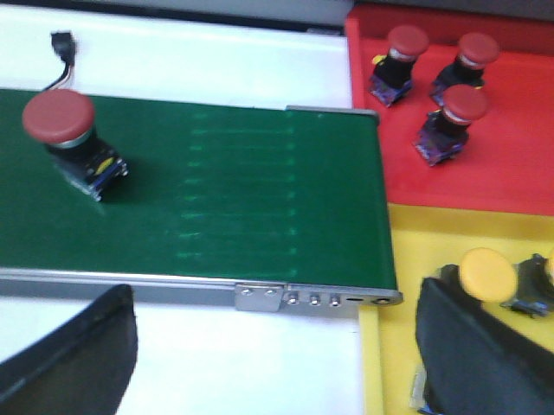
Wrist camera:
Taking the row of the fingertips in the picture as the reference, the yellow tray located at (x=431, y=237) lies above it.
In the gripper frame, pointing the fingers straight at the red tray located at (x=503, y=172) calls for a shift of 218 millimeters right and 53 millimeters down.
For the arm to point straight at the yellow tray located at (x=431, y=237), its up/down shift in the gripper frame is 96 millimeters down.
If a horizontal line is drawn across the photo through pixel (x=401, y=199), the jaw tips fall below it.
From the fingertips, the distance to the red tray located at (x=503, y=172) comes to 378 millimeters.
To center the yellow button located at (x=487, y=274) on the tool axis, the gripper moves 138 millimeters right and 78 millimeters down.
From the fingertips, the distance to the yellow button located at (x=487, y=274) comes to 221 millimeters.
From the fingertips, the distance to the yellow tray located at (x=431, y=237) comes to 297 millimeters.
